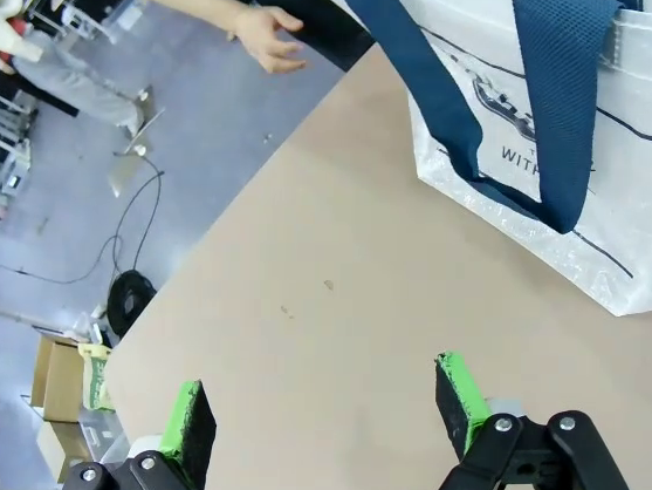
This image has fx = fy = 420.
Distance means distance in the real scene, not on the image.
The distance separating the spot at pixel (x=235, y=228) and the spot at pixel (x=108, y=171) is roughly 2.26 m.
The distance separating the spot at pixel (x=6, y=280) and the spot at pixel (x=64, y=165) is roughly 1.15 m.
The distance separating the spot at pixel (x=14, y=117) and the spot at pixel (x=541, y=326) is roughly 4.32 m.
